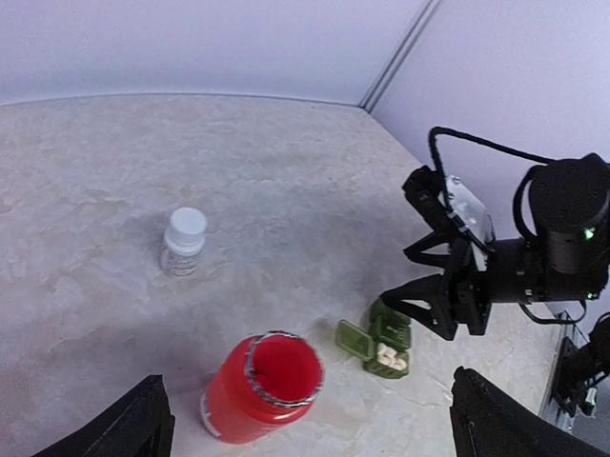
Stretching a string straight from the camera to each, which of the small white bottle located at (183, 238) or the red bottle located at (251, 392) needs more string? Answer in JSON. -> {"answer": "the small white bottle"}
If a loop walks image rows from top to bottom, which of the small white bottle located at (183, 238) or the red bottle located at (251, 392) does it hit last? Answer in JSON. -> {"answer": "the red bottle"}
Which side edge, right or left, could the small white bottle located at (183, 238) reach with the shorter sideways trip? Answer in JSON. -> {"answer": "left"}
